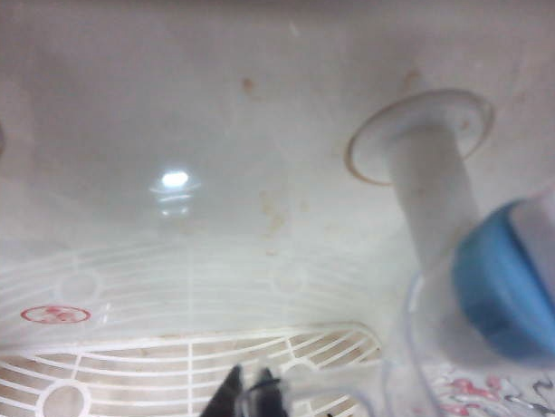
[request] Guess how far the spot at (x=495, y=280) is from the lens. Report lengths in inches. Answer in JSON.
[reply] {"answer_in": 2.4}
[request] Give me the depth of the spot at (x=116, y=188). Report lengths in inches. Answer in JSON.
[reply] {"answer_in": 4.0}
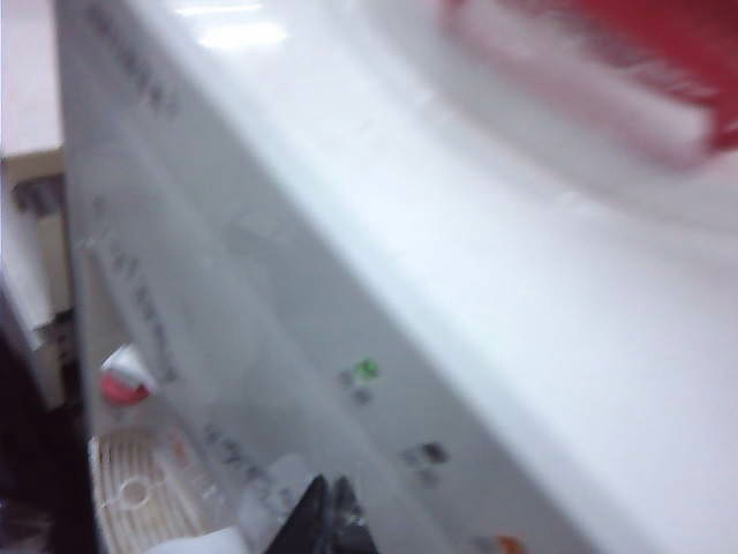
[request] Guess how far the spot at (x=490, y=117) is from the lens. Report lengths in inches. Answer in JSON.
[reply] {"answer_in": 5.9}
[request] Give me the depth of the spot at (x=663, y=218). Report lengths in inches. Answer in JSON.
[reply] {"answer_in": 5.9}
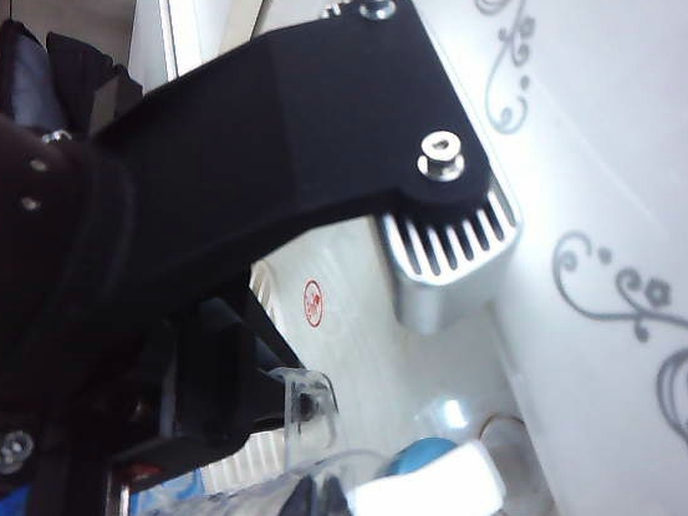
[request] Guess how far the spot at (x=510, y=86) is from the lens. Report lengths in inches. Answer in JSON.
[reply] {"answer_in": 4.6}
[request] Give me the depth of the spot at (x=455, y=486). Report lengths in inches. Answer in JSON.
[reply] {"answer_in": 4.6}
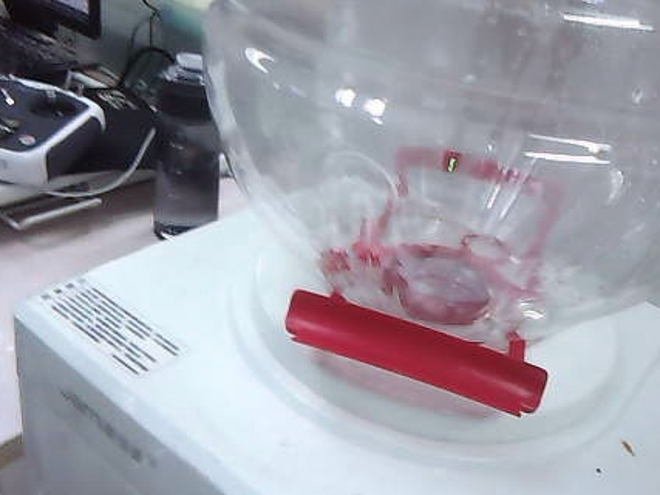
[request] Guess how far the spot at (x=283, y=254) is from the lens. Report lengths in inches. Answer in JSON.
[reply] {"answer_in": 15.3}
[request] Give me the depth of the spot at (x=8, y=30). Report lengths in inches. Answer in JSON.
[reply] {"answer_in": 43.8}
